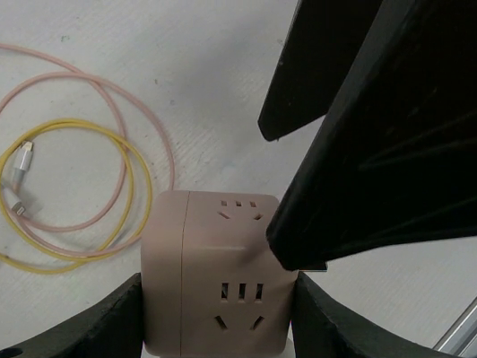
the socket width estimate - 2.1 inches
